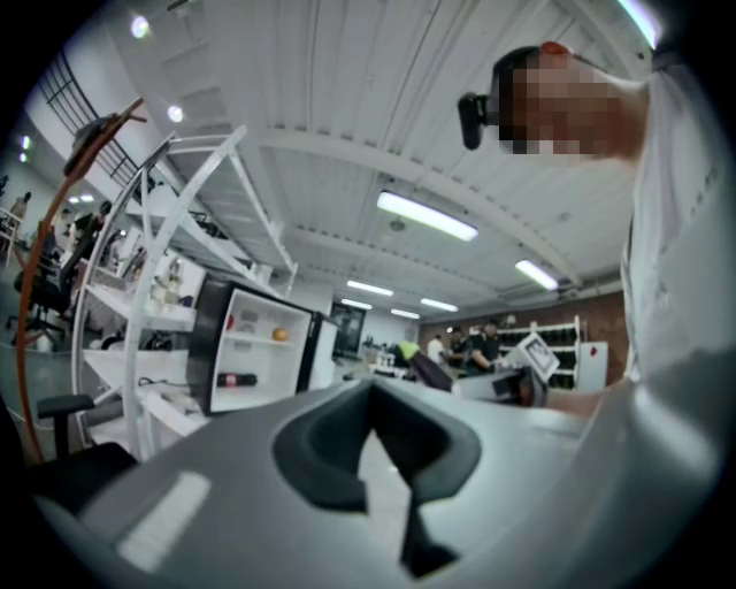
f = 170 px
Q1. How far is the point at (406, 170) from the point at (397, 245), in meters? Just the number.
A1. 1.64

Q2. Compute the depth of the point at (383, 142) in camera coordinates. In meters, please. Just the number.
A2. 1.31

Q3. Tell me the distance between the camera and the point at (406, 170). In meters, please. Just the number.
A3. 1.44

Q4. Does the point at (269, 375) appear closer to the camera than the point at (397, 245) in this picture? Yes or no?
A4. Yes

